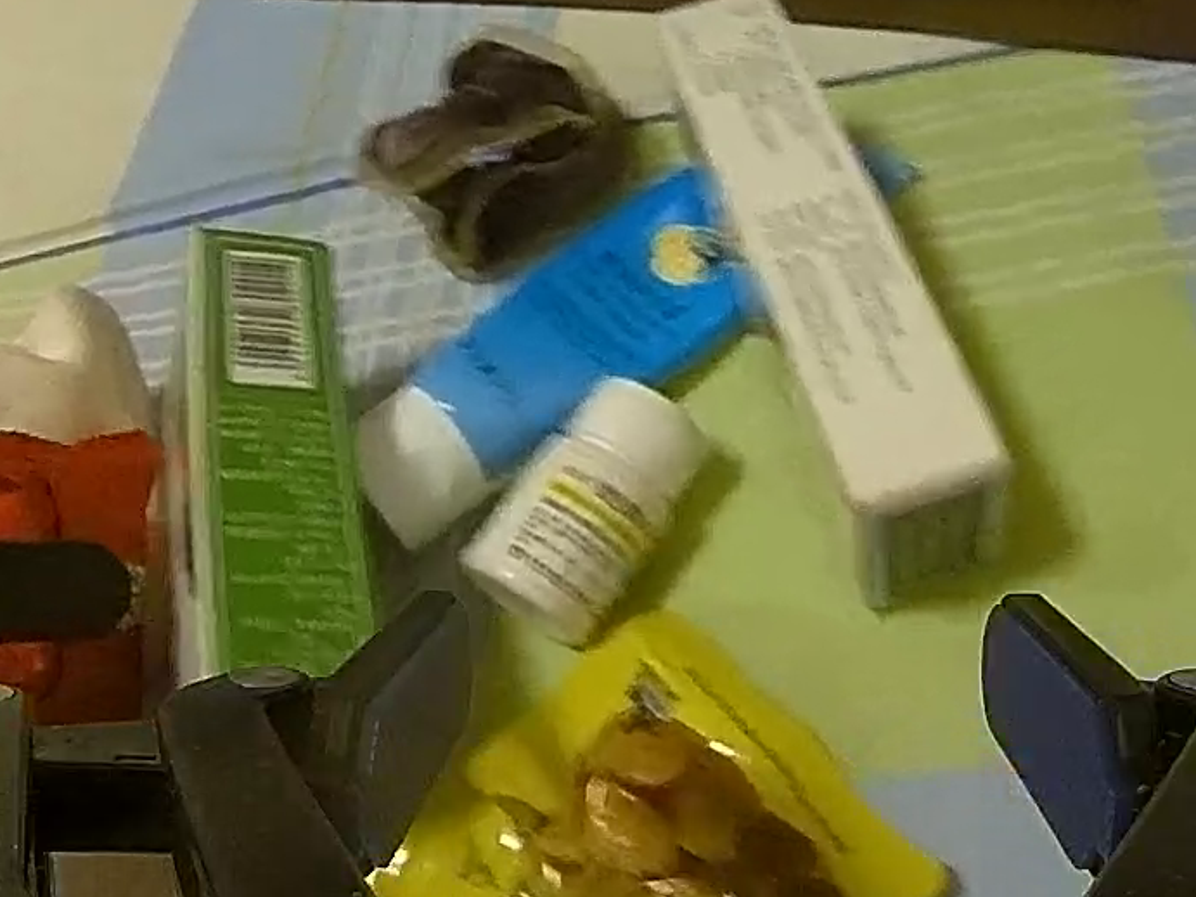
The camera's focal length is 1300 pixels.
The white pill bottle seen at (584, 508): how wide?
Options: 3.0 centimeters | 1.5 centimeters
3.0 centimeters
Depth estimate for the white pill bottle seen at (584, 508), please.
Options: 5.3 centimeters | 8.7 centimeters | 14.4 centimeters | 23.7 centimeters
23.7 centimeters
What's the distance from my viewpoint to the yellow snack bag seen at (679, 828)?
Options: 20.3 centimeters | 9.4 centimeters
20.3 centimeters
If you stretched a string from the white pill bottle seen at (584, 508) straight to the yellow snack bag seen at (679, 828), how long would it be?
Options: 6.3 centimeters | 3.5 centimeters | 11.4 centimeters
6.3 centimeters
